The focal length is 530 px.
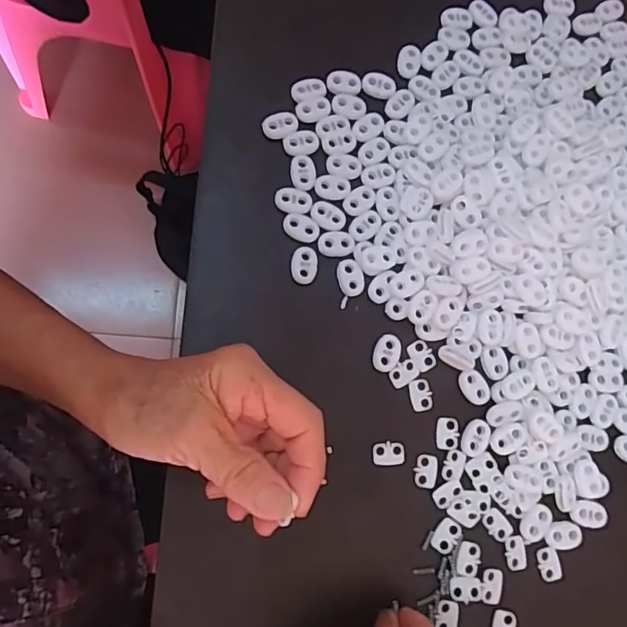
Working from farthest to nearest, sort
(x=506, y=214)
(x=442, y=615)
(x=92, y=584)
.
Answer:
(x=92, y=584) → (x=506, y=214) → (x=442, y=615)

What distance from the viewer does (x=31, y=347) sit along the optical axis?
0.272 m

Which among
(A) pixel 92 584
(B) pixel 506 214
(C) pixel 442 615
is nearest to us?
(C) pixel 442 615

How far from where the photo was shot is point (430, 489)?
312 mm

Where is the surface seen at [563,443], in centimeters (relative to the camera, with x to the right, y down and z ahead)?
(14.9, 7.8, 31.8)

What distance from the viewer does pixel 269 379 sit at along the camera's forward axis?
9.68 inches

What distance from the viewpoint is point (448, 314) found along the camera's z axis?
32.3 cm

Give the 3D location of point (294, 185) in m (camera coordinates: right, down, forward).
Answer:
(-0.011, -0.079, 0.329)

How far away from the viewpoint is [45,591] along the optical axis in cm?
32.1

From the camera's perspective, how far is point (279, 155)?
33.5cm

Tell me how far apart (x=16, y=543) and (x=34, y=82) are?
98.5 centimetres

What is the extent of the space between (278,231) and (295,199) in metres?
0.022

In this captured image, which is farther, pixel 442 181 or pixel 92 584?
pixel 92 584

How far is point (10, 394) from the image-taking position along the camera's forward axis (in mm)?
404

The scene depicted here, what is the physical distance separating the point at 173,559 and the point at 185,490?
1.51 inches

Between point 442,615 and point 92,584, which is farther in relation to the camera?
point 92,584

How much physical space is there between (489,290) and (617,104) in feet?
0.599

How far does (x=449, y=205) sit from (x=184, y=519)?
0.799 feet

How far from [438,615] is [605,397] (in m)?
0.167

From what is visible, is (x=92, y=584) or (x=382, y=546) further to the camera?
(x=92, y=584)

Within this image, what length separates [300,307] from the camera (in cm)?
32.3

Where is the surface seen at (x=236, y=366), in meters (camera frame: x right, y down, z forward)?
(-0.035, 0.024, 0.244)

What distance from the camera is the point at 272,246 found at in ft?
1.061
